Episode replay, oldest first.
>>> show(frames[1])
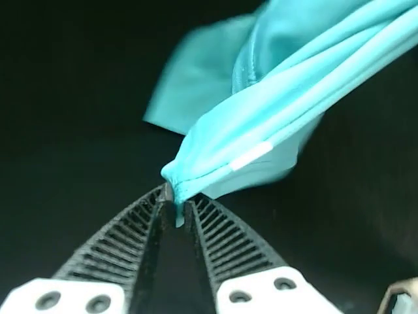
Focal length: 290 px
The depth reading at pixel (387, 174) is 11.6 in.
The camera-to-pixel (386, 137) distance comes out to 11.9 in.
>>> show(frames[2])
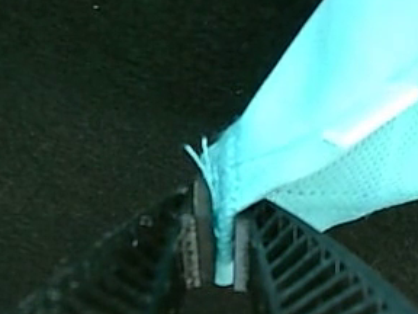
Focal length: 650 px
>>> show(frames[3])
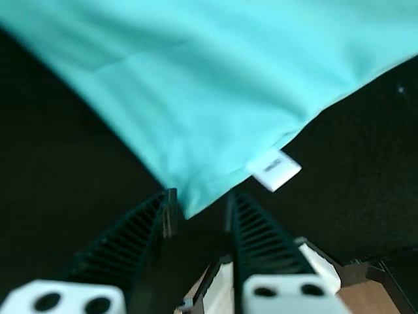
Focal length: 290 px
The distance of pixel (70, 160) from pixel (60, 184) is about 0.7 in.
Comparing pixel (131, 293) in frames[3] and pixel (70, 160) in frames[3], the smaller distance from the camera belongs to pixel (131, 293) in frames[3].
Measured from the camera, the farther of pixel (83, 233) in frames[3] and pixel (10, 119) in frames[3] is pixel (83, 233) in frames[3].
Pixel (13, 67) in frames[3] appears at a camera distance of 5.6 in.
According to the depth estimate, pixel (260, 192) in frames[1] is 12.2 in from the camera.
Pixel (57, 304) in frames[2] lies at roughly 3.9 in from the camera.
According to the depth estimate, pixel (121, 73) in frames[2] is 7.8 in from the camera.
